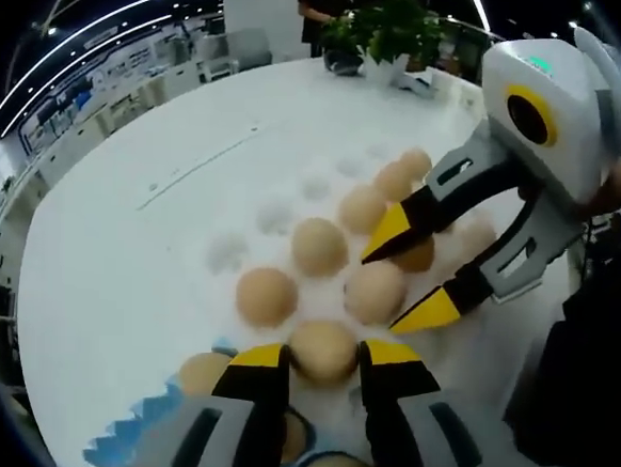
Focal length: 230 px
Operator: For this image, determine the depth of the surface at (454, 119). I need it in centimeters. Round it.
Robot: The depth is 45cm.
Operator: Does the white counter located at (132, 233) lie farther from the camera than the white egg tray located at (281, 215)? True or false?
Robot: True
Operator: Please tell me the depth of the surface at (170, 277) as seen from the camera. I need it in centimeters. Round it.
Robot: Looks like 19cm.
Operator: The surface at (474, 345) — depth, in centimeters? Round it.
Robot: 12cm.
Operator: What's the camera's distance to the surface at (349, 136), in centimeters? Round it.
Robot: Roughly 35cm from the viewpoint.
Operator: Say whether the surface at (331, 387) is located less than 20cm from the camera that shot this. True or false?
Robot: True
